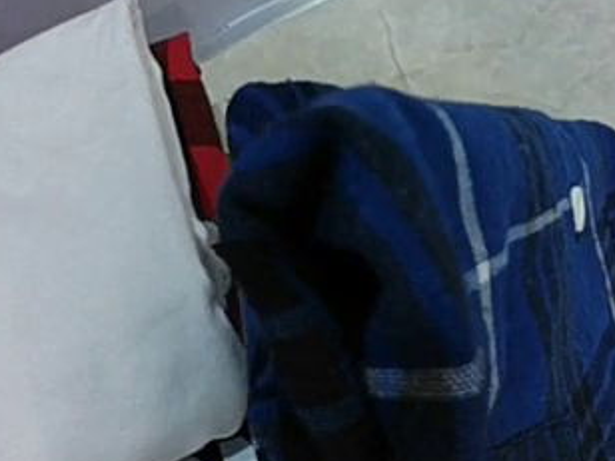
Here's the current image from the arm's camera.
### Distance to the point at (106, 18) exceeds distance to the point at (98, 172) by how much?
about 42mm

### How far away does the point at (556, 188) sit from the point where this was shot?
about 127mm

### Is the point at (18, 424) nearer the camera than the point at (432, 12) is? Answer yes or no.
yes

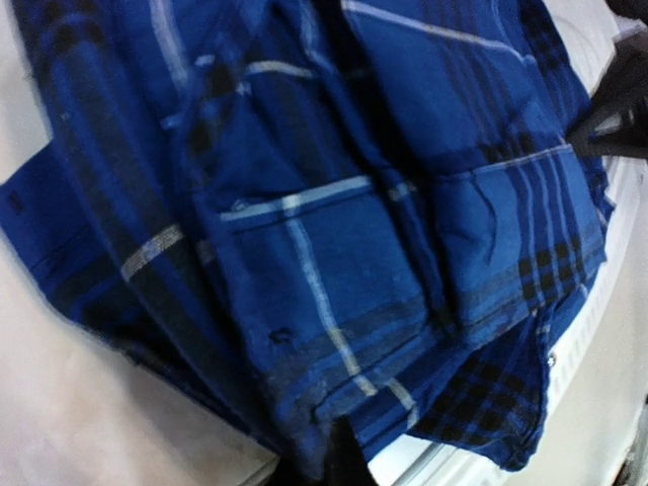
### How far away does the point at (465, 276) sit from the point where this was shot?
about 90mm

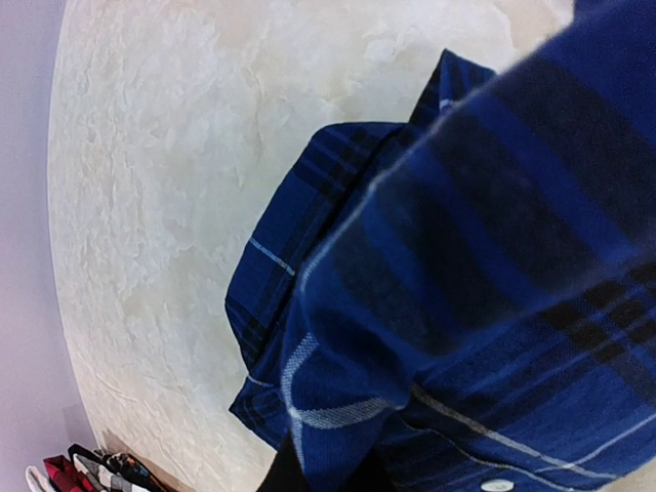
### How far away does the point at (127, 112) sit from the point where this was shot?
about 255mm

